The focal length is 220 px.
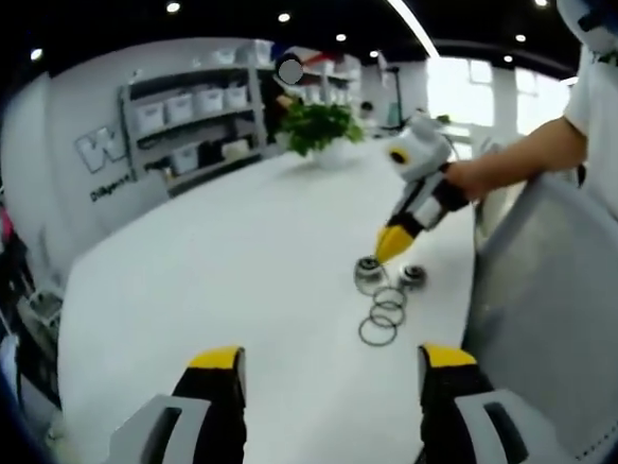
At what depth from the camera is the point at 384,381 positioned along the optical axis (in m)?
0.18

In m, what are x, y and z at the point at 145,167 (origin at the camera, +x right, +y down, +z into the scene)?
(-1.819, -0.734, 1.943)

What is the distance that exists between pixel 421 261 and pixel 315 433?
0.945ft

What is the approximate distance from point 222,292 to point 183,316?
0.252ft

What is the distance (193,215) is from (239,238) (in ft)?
1.07

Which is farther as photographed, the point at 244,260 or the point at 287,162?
the point at 287,162

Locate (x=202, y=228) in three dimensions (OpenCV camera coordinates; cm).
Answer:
(-29.4, -1.2, 57.6)

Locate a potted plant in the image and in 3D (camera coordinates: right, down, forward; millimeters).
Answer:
(317, 126), at (27, -410, 811)

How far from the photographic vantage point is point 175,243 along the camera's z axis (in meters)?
0.53

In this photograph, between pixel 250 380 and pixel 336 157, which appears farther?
pixel 336 157

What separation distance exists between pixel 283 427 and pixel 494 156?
1.362 feet

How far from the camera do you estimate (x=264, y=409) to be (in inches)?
6.56

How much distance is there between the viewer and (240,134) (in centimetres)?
274.4

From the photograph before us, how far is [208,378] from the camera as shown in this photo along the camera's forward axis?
7.2 cm

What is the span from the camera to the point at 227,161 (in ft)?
7.39

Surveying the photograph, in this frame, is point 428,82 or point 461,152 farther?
point 428,82

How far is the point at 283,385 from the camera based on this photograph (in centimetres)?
18.9

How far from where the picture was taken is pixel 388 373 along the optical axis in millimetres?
183
